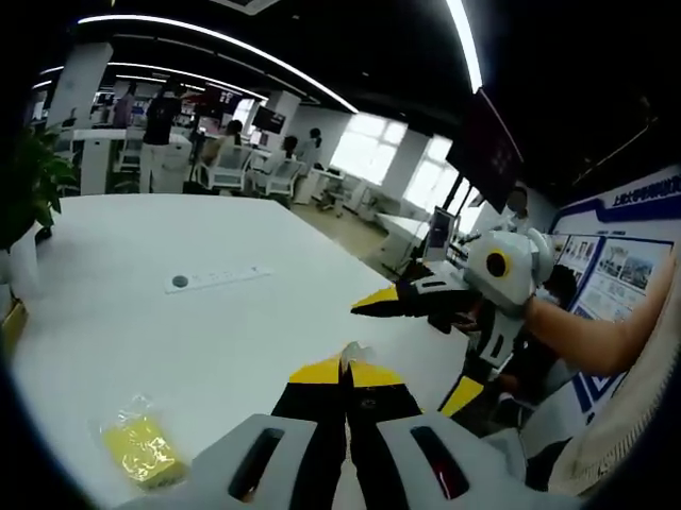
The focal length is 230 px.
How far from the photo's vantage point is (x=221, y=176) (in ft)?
7.335

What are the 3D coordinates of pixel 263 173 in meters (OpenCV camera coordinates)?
(-1.107, -1.107, 2.799)

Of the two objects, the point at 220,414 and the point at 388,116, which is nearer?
the point at 220,414

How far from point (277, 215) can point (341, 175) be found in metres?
4.222

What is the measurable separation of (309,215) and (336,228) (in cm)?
58.3

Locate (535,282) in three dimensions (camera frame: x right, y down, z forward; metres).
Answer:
(0.179, 0.026, 0.154)

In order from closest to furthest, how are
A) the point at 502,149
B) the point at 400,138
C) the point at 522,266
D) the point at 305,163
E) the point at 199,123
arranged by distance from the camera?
the point at 522,266 < the point at 502,149 < the point at 199,123 < the point at 305,163 < the point at 400,138

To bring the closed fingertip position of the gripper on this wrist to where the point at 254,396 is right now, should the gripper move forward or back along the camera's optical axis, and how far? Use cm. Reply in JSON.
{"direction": "forward", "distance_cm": 15.3}

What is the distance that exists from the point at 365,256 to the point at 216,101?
126.74 inches

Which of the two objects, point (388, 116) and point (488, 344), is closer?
point (488, 344)

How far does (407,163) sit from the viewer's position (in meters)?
4.728

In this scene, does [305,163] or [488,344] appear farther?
[305,163]

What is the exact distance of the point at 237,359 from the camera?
12.76 inches

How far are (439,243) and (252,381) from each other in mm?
958

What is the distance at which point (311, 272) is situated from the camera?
70.0 centimetres

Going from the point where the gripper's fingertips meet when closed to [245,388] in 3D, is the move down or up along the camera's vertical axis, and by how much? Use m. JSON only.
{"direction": "down", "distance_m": 0.158}

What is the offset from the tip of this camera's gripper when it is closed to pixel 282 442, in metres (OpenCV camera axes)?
(-0.014, -0.001, -0.082)

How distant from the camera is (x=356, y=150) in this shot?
17.285ft

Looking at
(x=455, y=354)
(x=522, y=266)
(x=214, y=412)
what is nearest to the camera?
(x=522, y=266)

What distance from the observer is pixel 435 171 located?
14.663 feet

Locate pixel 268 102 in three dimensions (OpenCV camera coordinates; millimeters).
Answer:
(-2298, -4618, 5415)

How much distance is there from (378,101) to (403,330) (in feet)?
15.986

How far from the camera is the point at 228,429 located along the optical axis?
8.15 inches

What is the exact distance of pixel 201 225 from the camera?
25.44 inches

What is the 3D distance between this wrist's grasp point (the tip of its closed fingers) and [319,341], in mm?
358

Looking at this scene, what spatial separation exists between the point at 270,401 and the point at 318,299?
33.0 cm

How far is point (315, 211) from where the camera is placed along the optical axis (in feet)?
14.460
